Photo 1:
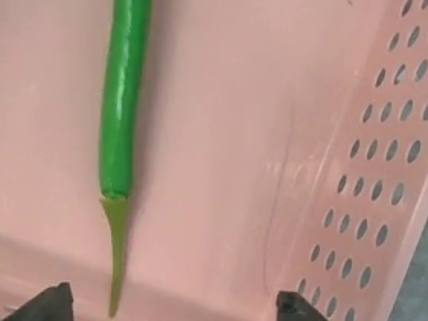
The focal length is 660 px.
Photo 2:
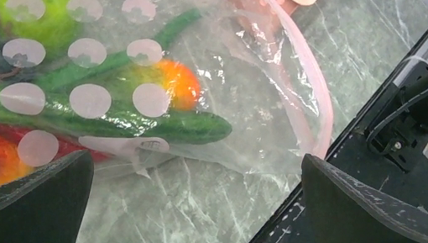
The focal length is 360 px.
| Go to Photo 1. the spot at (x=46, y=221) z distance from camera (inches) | 11 |
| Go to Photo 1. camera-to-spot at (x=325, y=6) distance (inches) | 11 |
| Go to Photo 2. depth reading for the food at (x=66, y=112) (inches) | 9 |
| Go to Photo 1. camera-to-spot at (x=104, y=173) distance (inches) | 10 |
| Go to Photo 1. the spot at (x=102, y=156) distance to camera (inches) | 10 |
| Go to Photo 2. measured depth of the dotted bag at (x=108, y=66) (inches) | 10 |
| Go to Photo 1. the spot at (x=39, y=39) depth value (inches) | 10 |
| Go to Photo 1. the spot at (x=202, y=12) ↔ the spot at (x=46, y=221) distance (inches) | 4 |
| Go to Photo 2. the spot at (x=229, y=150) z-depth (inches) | 14 |
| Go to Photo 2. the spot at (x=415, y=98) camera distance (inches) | 17 |
